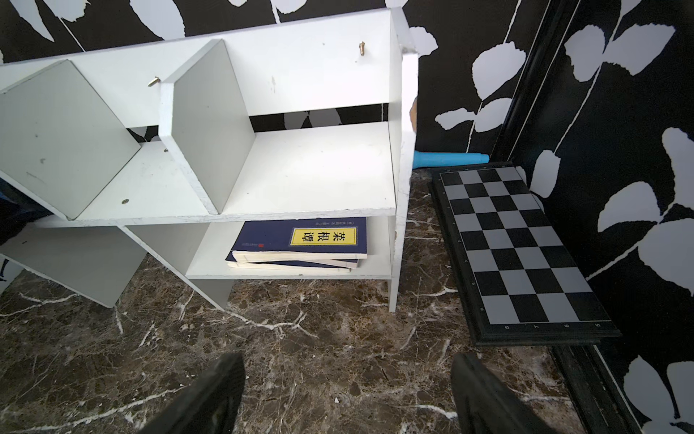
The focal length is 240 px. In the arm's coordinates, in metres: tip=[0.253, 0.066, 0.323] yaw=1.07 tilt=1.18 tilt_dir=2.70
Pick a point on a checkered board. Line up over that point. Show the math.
Checkered board: at (528, 299)
Going straight down, the gripper lands at: (375, 425)
Error right in the picture ≈ 0.243 m
Error up in the picture ≈ 0.140 m
Picture right, in the arm's axes = (cos(yaw), sin(yaw)) = (cos(1.07), sin(1.07)) = (0.480, 0.877)
Picture up, in the arm's axes = (-sin(yaw), cos(yaw)) = (-0.877, 0.480)
Move = error right × picture right + error up × picture up = 0.243 × (0.480, 0.877) + 0.140 × (-0.877, 0.480) = (-0.006, 0.280) m
Goal = tip + move = (0.253, 0.066) + (-0.006, 0.280) = (0.247, 0.346) m
Distance to move = √((-0.006)² + 0.280²) = 0.280 m
Lined up before the move (within 0.02 m)? 0.280 ≥ 0.02, so no
